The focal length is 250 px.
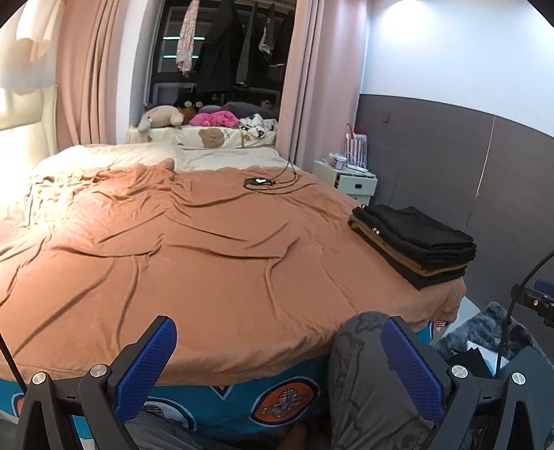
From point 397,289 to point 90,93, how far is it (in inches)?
83.11

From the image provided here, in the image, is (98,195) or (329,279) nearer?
(329,279)

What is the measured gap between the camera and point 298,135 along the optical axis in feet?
6.17

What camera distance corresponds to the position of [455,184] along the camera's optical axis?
1260 millimetres

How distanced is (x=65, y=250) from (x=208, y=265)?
41.1 cm

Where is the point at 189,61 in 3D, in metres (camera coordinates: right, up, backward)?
(-0.730, 1.404, -1.671)

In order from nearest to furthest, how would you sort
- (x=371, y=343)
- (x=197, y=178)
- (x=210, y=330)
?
(x=371, y=343), (x=210, y=330), (x=197, y=178)

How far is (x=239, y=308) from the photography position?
413 mm

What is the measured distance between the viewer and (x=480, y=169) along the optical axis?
107.6 cm

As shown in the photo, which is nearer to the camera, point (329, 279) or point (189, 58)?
point (329, 279)

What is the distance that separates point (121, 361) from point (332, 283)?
1.569ft

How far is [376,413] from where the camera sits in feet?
0.72

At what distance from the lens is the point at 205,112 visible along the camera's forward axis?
1.95 m

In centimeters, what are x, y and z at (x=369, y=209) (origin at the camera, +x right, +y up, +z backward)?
(28.0, 4.9, -71.2)

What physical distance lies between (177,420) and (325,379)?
0.33 meters

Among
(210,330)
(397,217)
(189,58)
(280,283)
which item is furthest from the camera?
(189,58)

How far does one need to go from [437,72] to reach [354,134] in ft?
2.95

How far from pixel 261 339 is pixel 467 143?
159.7 centimetres

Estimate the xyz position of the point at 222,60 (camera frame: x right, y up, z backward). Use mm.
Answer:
(-463, 1439, -1765)

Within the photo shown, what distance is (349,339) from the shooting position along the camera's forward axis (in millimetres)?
338

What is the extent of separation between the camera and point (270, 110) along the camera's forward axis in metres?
2.08

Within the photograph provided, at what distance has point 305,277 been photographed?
20.46 inches

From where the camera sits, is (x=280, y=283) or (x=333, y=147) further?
(x=333, y=147)
